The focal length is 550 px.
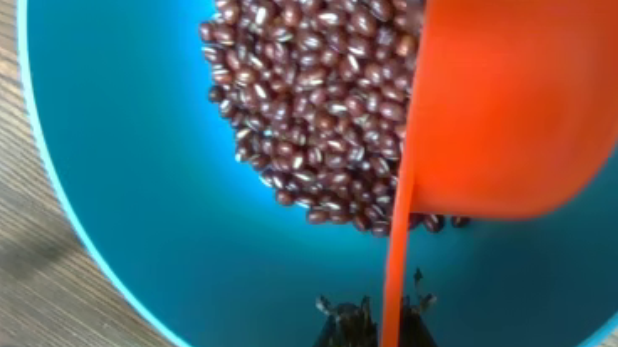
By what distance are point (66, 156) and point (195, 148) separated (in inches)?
1.66

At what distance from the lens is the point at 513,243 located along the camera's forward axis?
5.92 inches

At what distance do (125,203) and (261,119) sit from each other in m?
0.051

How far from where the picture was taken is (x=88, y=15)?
160mm

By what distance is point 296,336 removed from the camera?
159mm

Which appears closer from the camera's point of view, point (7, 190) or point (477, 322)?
point (477, 322)

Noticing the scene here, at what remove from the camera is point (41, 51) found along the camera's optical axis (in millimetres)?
153

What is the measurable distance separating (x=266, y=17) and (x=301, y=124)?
36 mm

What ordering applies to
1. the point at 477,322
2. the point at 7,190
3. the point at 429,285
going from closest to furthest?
the point at 477,322 < the point at 429,285 < the point at 7,190

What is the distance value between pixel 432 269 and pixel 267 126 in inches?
2.87

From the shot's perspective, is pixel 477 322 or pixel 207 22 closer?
pixel 477 322

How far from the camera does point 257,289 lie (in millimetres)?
173

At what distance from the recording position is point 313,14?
16.6 cm

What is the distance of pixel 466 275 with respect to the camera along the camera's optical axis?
15.7cm

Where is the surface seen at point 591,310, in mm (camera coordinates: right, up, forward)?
(61, -30, 111)

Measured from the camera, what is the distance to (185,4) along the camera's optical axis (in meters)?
0.182

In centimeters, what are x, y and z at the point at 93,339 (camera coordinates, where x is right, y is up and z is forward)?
(-11.5, -8.9, 32.1)

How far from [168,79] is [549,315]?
0.445 ft

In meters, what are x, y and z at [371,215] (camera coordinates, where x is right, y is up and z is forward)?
(0.021, -0.014, 0.182)

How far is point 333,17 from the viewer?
162 millimetres

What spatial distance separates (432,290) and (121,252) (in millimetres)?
89

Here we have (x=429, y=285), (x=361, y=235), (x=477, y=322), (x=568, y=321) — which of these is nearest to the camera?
(x=568, y=321)

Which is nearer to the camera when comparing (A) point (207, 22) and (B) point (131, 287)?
(B) point (131, 287)
